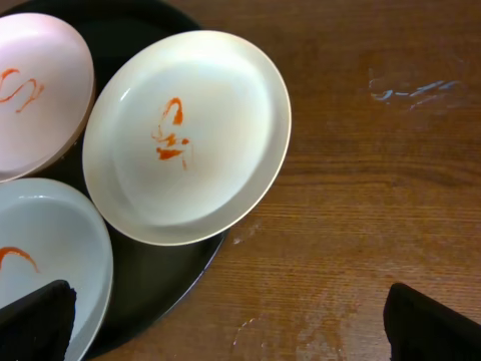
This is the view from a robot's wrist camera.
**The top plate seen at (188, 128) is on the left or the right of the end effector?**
left

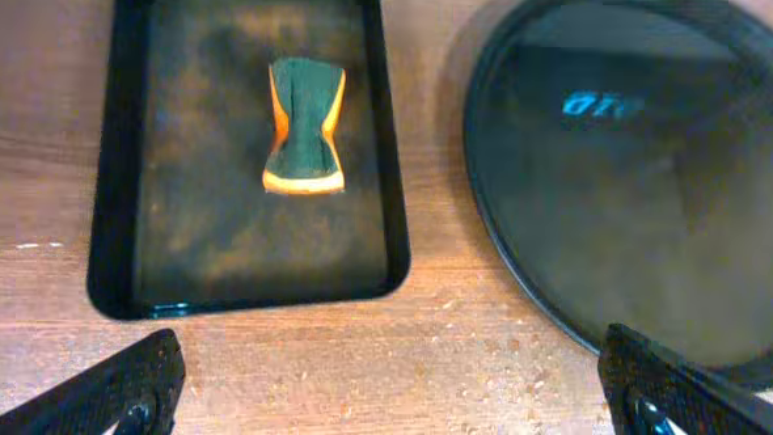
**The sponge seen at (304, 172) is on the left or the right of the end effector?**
left

